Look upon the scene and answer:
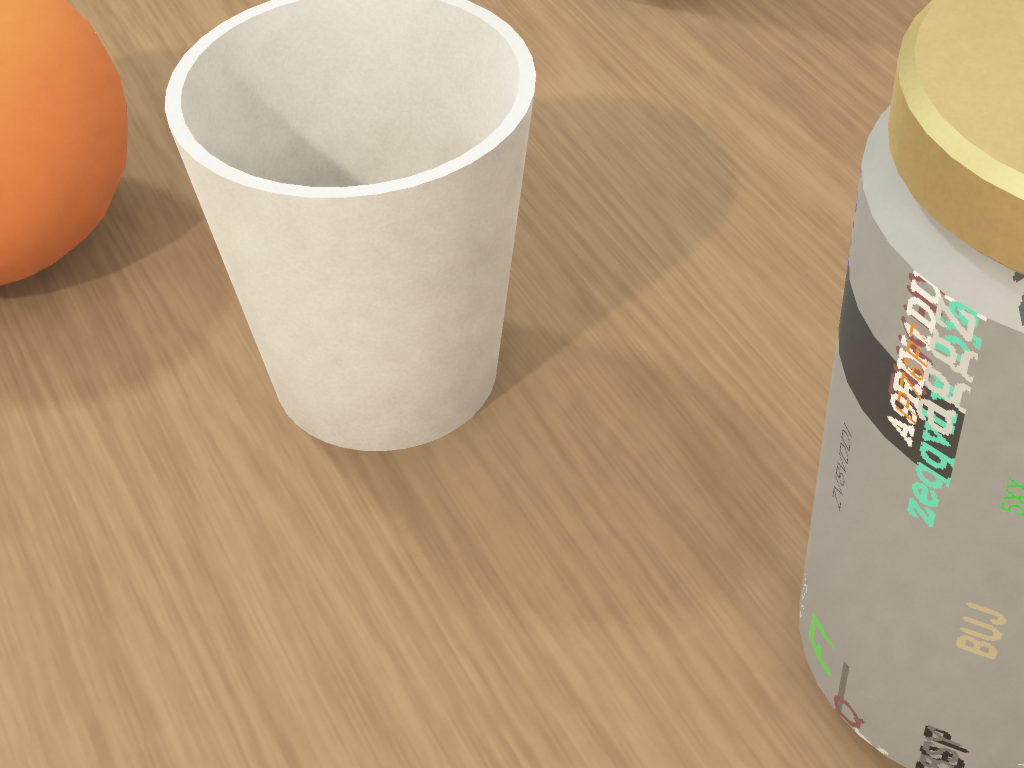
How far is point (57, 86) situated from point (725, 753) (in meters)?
0.201

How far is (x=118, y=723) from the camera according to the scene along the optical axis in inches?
12.19

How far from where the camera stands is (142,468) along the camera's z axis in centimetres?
35.6

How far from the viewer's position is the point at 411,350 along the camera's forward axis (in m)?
0.332

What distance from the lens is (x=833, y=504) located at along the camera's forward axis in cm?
27.5

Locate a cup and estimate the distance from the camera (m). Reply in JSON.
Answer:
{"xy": [372, 262], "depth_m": 0.309}

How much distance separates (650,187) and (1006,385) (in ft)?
0.671

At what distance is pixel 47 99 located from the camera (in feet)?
1.182

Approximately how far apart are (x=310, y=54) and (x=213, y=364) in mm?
76

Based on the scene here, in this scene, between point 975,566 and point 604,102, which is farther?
point 604,102

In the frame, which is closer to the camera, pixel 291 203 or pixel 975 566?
pixel 975 566

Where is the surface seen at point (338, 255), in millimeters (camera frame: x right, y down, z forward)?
(-32, -24, 307)

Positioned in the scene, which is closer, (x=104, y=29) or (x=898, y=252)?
(x=898, y=252)

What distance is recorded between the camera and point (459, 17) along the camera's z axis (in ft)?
1.113

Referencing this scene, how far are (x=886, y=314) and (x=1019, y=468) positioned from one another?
2.8cm

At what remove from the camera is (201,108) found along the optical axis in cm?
33.1

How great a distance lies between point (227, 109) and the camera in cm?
34.0

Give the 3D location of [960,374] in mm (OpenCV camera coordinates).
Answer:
(62, -1, 228)
